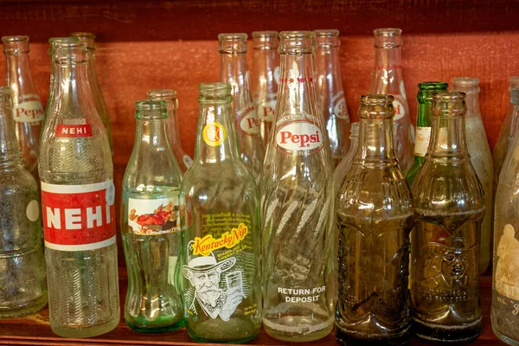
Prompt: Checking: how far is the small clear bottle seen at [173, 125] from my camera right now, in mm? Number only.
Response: 993

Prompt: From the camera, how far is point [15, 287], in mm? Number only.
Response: 945

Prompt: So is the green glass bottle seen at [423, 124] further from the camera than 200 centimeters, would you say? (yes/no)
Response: No

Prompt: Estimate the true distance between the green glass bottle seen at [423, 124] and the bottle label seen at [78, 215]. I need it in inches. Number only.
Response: 12.7

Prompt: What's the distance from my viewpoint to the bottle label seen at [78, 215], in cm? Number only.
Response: 86.6

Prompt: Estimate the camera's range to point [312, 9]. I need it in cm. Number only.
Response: 103.2

